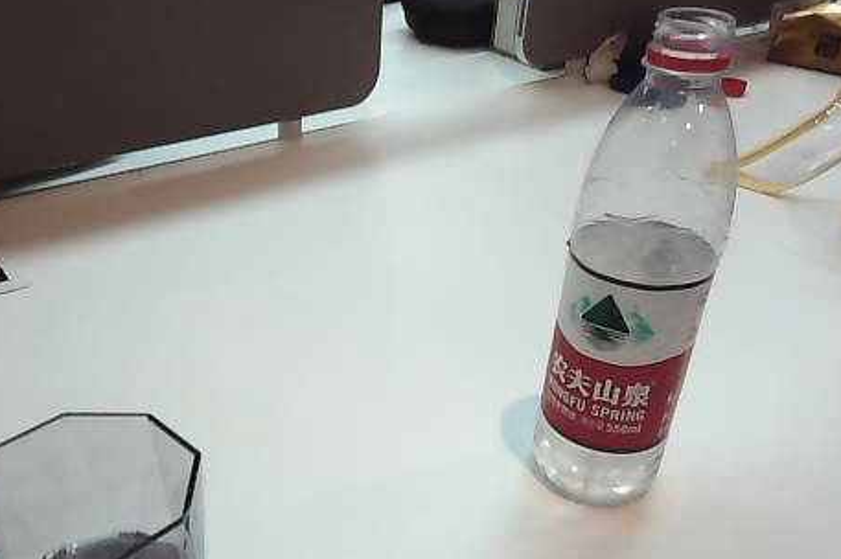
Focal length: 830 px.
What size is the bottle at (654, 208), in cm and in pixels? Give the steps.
True size: about 23.1 cm
Opposite edges: (576, 499), (709, 10)
Size in pixels = sqrt((709 - 576)^2 + (499 - 10)^2) = 507 px
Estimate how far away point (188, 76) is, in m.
0.74
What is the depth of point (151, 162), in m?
0.80
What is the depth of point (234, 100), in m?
0.78
